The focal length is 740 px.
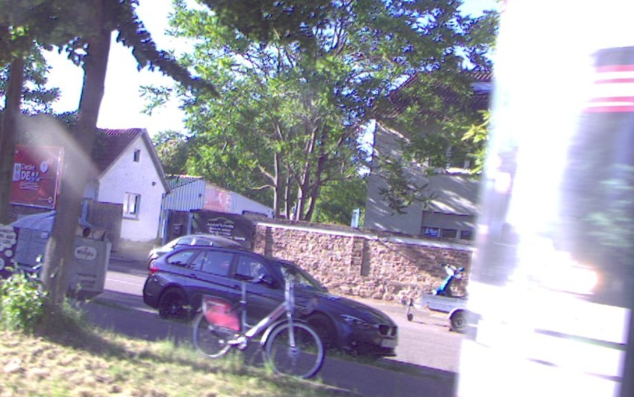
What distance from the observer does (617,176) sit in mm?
2789

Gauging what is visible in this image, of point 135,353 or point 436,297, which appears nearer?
point 135,353

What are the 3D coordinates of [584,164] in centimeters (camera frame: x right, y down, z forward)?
(97, -11, 288)

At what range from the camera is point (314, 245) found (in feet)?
85.6

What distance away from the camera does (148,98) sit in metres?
26.6

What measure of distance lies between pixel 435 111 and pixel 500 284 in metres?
24.2

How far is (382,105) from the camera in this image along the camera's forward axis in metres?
23.2

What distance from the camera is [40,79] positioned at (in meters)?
34.9

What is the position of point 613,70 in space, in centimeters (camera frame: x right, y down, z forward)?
(106, -44, 287)

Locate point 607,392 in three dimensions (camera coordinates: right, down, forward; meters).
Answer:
(1.02, 0.66, 2.74)

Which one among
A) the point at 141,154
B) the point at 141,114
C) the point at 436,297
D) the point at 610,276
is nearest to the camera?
the point at 610,276

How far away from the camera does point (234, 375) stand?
282 inches

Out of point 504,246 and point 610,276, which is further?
point 504,246

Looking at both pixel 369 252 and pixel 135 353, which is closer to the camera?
pixel 135 353

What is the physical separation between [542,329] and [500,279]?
0.30 m

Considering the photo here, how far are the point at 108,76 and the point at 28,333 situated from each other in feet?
9.25

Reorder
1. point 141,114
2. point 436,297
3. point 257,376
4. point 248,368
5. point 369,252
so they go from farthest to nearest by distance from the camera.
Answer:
1. point 141,114
2. point 369,252
3. point 436,297
4. point 248,368
5. point 257,376

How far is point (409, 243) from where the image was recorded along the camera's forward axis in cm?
2457

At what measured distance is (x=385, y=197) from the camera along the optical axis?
30528mm

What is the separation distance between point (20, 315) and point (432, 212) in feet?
77.0

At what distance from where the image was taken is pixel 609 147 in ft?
9.17

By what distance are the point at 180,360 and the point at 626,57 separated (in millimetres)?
5817

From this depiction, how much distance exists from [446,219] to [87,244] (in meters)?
18.2
